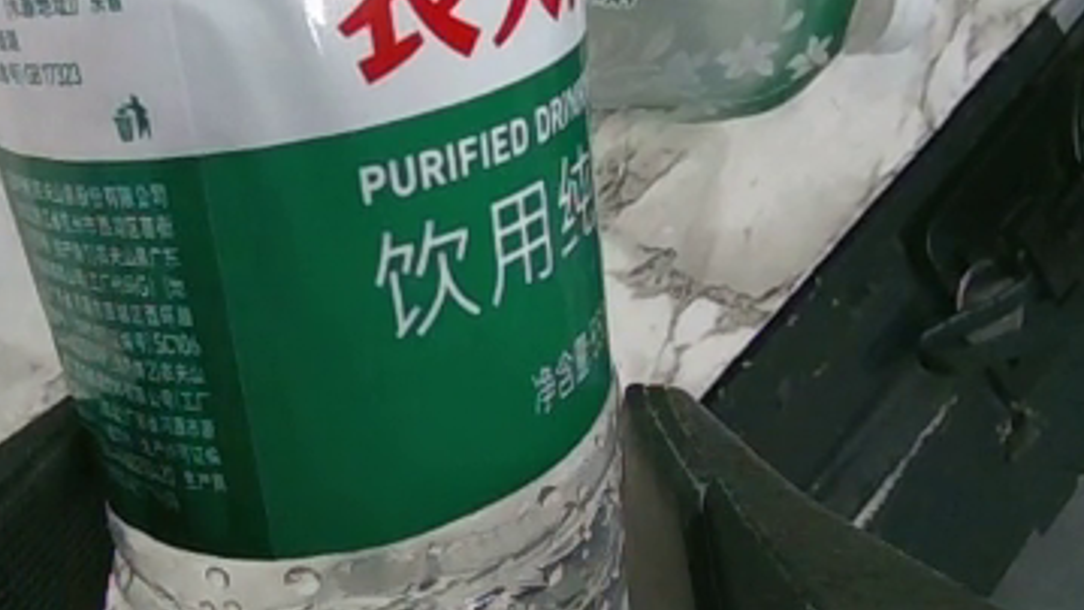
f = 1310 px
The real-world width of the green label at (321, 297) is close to 0.05 meters.
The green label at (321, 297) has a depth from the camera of 0.11 meters.
